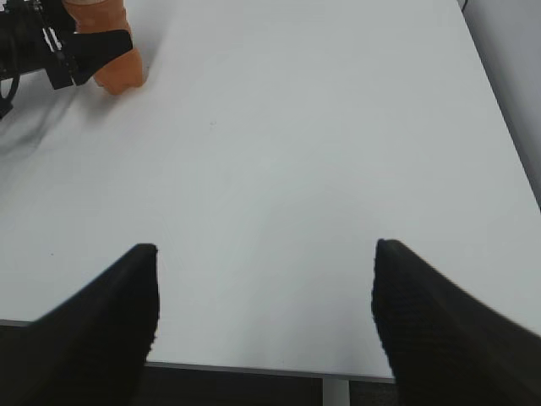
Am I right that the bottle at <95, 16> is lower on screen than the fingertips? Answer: No
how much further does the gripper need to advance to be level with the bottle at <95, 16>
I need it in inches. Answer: Around 14.0 in
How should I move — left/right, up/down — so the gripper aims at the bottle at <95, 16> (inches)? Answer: 6.5 in left, then 2.2 in up
